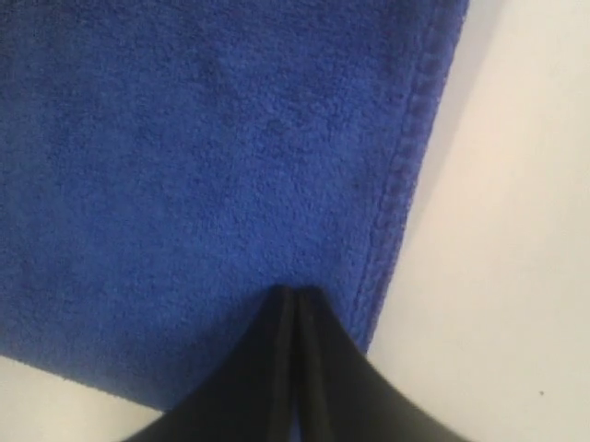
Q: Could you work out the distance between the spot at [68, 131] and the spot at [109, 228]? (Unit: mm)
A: 29 mm
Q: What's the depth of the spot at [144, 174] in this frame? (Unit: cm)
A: 12.5 cm
